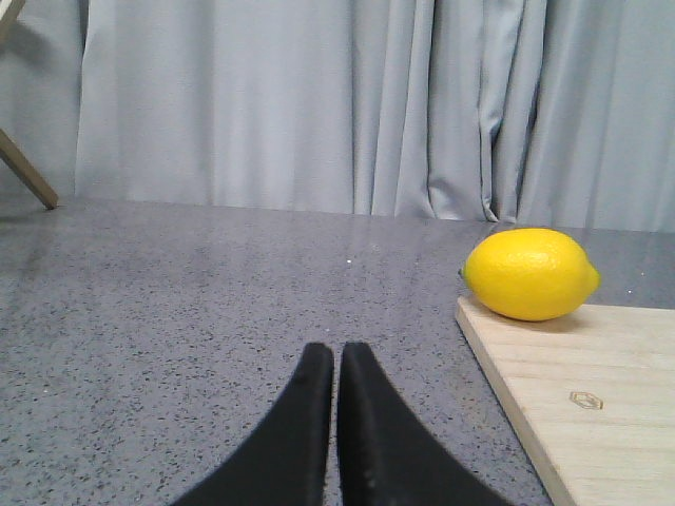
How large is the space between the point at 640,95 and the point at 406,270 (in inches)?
18.19

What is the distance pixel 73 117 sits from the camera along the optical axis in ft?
2.154

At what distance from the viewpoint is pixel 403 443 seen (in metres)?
0.072

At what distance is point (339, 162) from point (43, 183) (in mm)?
355

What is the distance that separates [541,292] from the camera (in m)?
0.344

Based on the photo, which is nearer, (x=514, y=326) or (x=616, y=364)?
(x=616, y=364)

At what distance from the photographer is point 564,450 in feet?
0.801

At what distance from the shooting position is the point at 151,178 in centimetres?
68.9

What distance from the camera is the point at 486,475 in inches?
9.87

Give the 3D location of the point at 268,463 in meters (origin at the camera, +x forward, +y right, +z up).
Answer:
(0.066, -0.009, -0.029)

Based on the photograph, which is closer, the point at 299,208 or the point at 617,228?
the point at 299,208

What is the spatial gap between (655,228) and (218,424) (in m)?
0.717

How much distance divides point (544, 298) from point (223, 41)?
0.520 meters

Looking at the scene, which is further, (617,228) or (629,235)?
(617,228)

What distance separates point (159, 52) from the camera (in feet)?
2.100

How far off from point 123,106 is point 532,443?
1.959 feet

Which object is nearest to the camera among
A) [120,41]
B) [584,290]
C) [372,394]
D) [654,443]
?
[372,394]

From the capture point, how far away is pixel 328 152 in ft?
2.274

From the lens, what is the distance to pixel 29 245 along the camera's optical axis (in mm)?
505

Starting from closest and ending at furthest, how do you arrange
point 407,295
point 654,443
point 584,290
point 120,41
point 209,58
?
point 654,443
point 584,290
point 407,295
point 120,41
point 209,58

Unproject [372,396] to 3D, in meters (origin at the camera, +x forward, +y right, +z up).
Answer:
(0.085, 0.006, -0.027)

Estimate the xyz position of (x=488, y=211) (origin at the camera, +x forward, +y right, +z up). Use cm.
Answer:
(72.5, 20.9, 2.8)

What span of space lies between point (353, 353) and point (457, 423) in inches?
8.29
